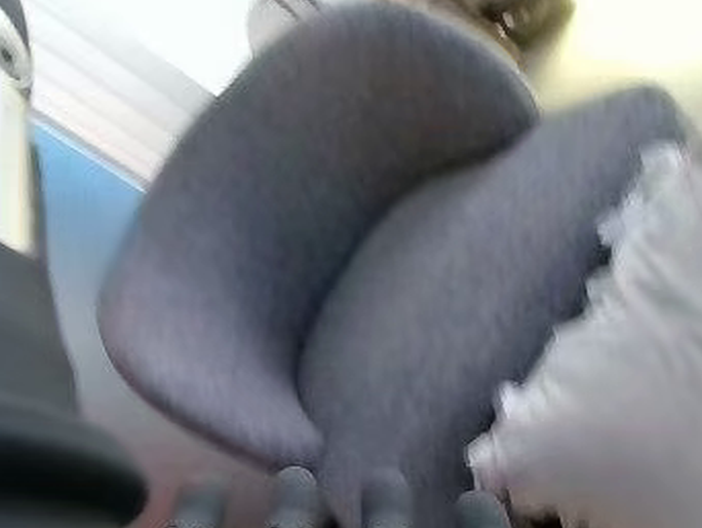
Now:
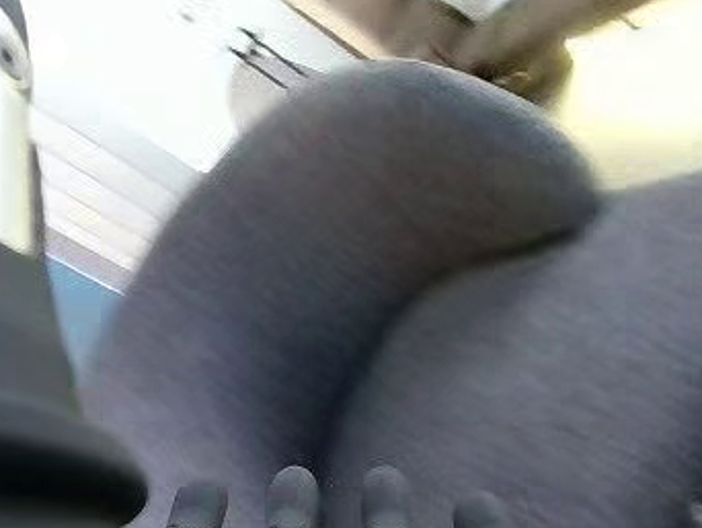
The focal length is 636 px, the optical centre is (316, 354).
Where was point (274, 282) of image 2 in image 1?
[275, 187]
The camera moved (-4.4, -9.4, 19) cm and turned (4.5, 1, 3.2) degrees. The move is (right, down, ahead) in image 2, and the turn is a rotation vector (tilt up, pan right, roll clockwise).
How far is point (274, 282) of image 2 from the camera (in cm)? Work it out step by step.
Match in image 1: (275, 187)
Lens distortion: small
Corrected for the turn = (275, 187) rotated by (-4.5, -1, -3.2) degrees = (257, 242)
Shift in y = 242 - 282 = -40 px
Pixels from centre = 242 - 354 = -112 px
Depth = (focal length * move down - pixels from centre * move ahead) / shift = (636 * (-9.4) - (-112) * 19) / (-40) = (-5978.4 - (-2128)) / (-40) = -3850.4 / (-40) = 96.3 cm
